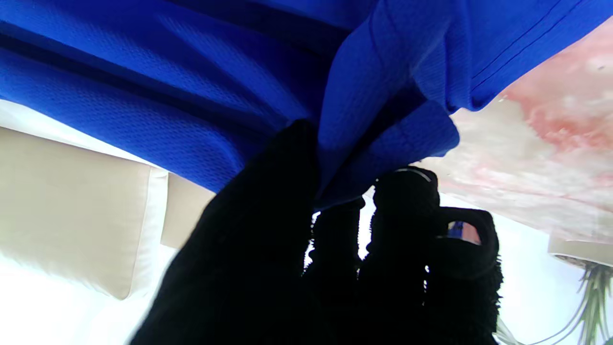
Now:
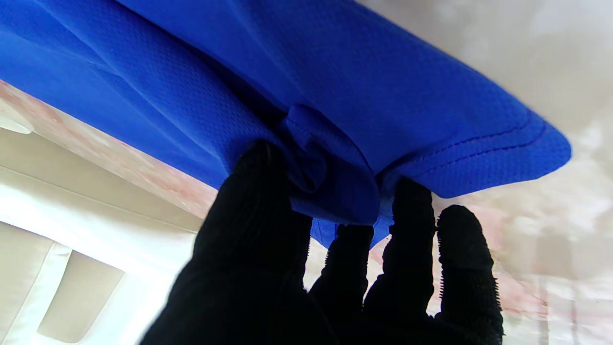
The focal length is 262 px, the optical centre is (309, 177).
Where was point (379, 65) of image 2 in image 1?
moved
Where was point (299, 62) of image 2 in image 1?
moved
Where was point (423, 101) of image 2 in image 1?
moved
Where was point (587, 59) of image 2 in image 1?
out of view
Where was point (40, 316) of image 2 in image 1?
[159, 230]
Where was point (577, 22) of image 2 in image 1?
out of view
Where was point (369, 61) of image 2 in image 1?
moved
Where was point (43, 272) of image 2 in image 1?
[150, 193]
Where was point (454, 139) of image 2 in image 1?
moved
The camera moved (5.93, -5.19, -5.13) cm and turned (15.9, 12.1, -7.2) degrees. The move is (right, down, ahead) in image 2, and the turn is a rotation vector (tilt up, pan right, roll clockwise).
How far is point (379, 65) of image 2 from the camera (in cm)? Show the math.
Match in image 1: it moved, so can't triangulate
Depth ≈ 8.3 cm
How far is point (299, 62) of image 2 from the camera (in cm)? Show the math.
Match in image 1: it moved, so can't triangulate
Depth ≈ 8.9 cm
